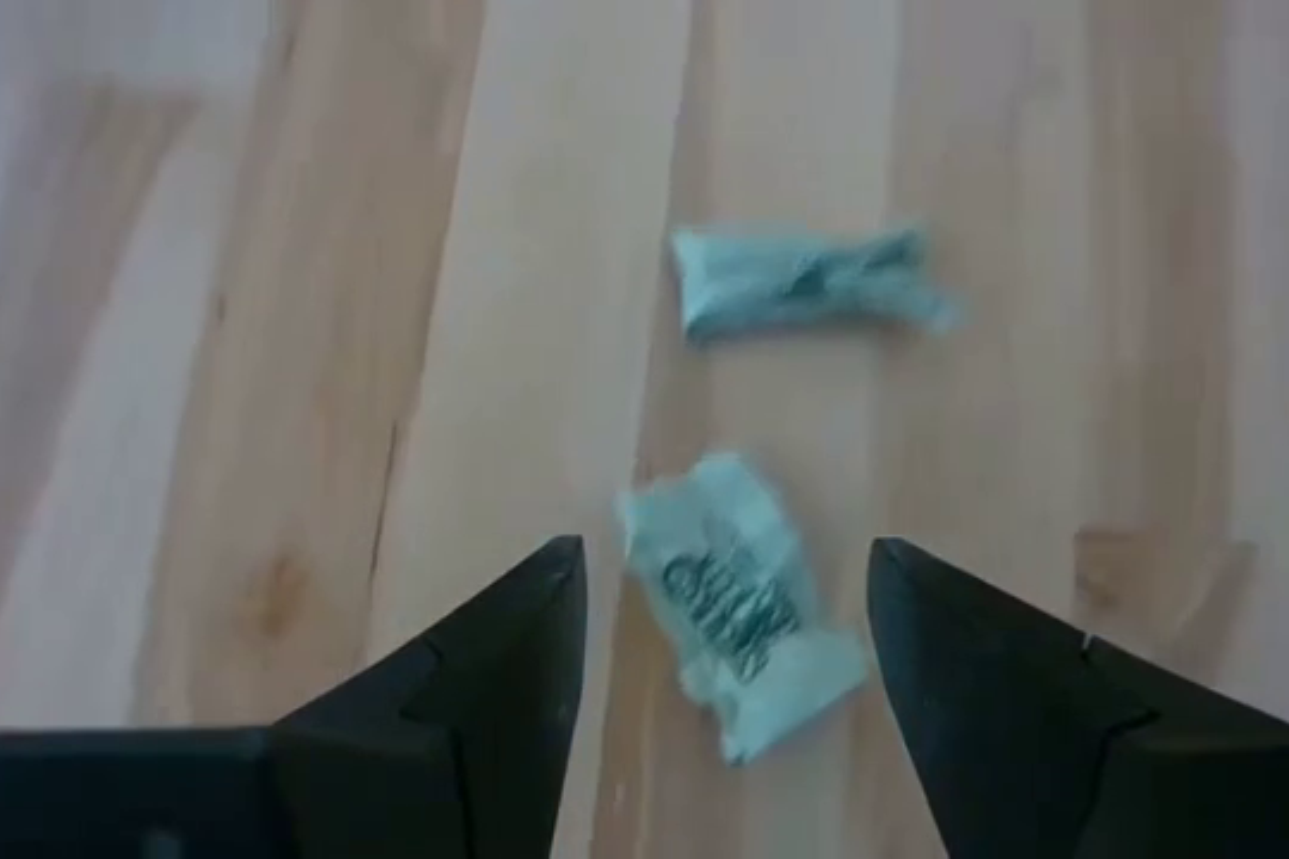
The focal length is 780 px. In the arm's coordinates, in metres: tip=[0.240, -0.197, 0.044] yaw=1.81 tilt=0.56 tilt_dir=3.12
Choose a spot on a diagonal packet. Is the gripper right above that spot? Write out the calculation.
Diagonal packet: at (731, 597)
Where the gripper would land: (689, 574)
Error right in the image ≈ 0.008 m
Error up in the image ≈ -0.004 m
Image right, in the arm's axes = (cos(yaw), sin(yaw)) = (cos(1.81), sin(1.81)) = (-0.237, 0.972)
Image up, in the arm's axes = (-sin(yaw), cos(yaw)) = (-0.972, -0.237)
Move = error right × image right + error up × image up = 0.008 × (-0.237, 0.972) + (-0.004) × (-0.972, -0.237) = (0.002, 0.009) m
Target = tip + move = (0.240, -0.197) + (0.002, 0.009) = (0.242, -0.188) m
Length of the move = √(0.002² + 0.009²) = 0.009 m
Lined up (within 0.02 m)? 0.009 < 0.02, so yes
